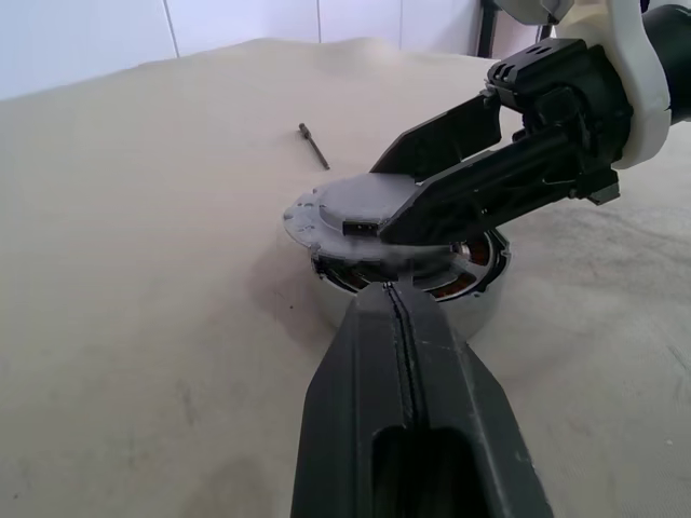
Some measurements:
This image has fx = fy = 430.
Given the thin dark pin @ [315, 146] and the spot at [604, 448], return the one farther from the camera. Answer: the thin dark pin @ [315, 146]
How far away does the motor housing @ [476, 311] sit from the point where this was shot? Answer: roughly 15.7 cm
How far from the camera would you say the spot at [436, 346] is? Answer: roughly 6.8 cm
